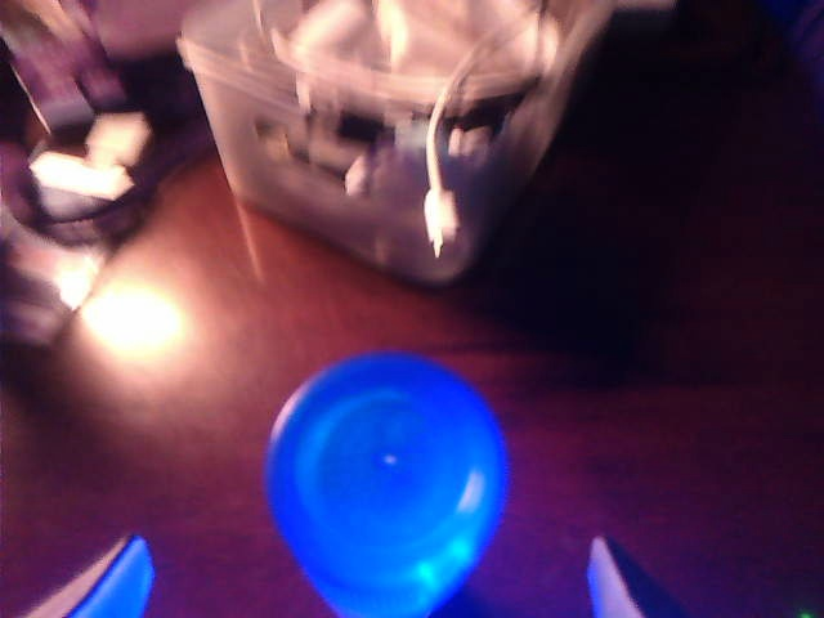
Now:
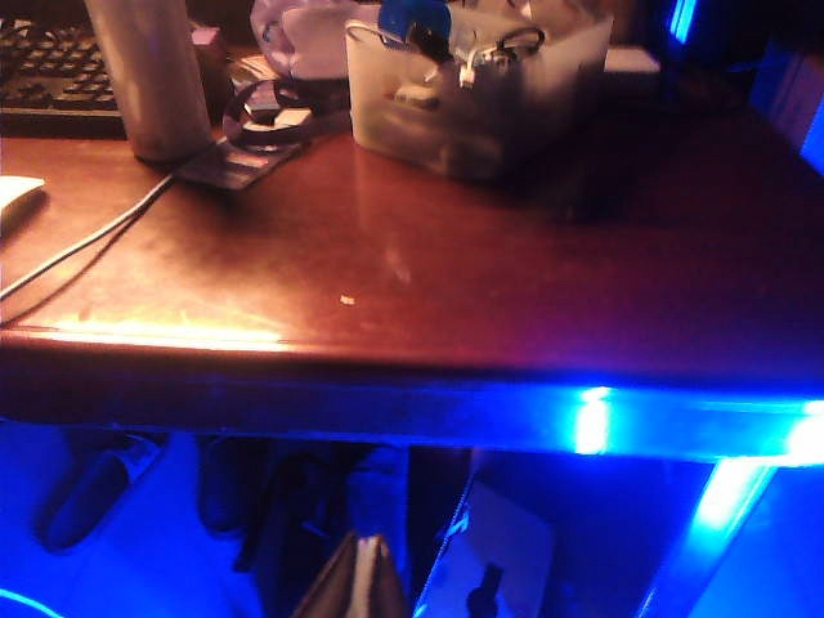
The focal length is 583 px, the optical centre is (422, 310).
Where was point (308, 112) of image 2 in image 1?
[143, 128]
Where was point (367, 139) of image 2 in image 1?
[249, 191]
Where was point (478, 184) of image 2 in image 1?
[434, 290]
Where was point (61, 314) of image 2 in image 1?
out of view
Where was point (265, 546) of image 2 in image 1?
hidden
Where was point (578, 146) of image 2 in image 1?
[569, 173]
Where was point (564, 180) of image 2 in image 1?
[559, 268]
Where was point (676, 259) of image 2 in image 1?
[738, 466]
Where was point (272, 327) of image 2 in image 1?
out of view
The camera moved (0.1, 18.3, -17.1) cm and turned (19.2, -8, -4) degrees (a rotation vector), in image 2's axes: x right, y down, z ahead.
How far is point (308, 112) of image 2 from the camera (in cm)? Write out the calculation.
Same point in image 1: (143, 128)
Lens distortion: small
With the camera's turn undone = (143, 128) rotated by (-19.2, 8, 4) degrees = (254, 319)
Disparity in y = 319 - 112 = 207 px
Pixels from centre = 319 - 310 = 9 px
Depth = (focal length * move down - pixels from centre * move ahead) / disparity = (583 * 18.3 - 9 * (-17.1)) / 207 = (10668.9 - (-153.9)) / 207 = 10822.8 / 207 = 52.3 cm
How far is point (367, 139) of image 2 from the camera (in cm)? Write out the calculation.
Same point in image 1: (249, 191)
Lens distortion: small
With the camera's turn undone = (249, 191) rotated by (-19.2, 8, 4) degrees = (339, 381)
Disparity in y = 381 - 139 = 242 px
Pixels from centre = 381 - 310 = 71 px
Depth = (focal length * move down - pixels from centre * move ahead) / disparity = (583 * 18.3 - 71 * (-17.1)) / 242 = (10668.9 - (-1214.1)) / 242 = 11883 / 242 = 49.1 cm
